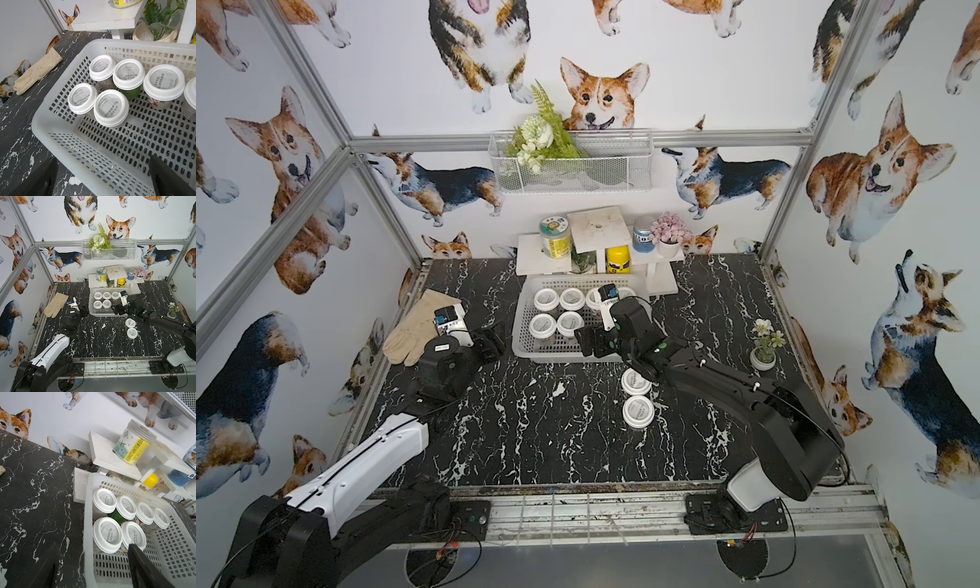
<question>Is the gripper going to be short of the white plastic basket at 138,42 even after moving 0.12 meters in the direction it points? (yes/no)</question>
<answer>yes</answer>
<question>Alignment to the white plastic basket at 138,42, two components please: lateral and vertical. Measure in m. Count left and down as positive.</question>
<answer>(-0.077, -0.084)</answer>
